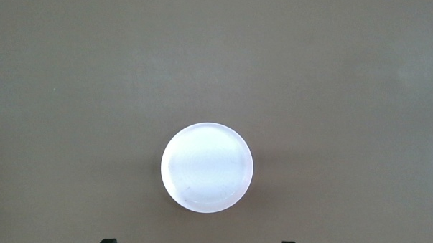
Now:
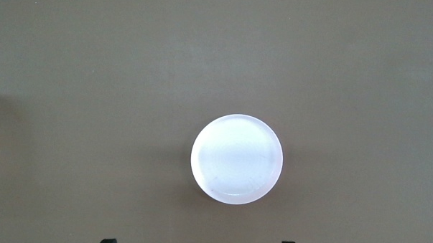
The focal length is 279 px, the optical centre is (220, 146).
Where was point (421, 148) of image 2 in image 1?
[385, 142]
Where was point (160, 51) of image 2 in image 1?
[122, 65]
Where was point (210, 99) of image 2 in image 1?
[176, 109]
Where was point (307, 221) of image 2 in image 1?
[283, 223]
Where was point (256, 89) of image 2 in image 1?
[221, 97]
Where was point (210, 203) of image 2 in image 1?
[185, 213]
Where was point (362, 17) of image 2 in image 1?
[317, 20]
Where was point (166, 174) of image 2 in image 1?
[138, 188]
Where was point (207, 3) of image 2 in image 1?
[165, 15]
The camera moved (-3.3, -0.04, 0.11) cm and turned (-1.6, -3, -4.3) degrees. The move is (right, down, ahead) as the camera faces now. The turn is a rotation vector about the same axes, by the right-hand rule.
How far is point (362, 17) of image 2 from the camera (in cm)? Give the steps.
In image 1: (317, 20)
Lens distortion: small
Without the rotation = (317, 20) rotated by (1.6, 3, 4.3) degrees = (345, 16)
Disparity in x = 345 - 362 = -17 px
Pixels from centre = 345 - 220 = 125 px
Depth = (focal length × move right - pixels from centre × move ahead) / disparity = (279 × (-3.3) - 125 × 0.11) / (-17) = (-920.7 - 13.75) / (-17) = -934.45 / (-17) = 55.0 cm
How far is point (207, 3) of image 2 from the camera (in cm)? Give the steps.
In image 1: (165, 15)
Lens distortion: small
Without the rotation = (165, 15) rotated by (1.6, 3, 4.3) degrees = (190, 3)
Disparity in x = 190 - 207 = -17 px
Pixels from centre = 190 - 220 = -30 px
Depth = (focal length × move right - pixels from centre × move ahead) / disparity = (279 × (-3.3) - (-30) × 0.11) / (-17) = (-920.7 - (-3.3)) / (-17) = -917.4 / (-17) = 54.0 cm
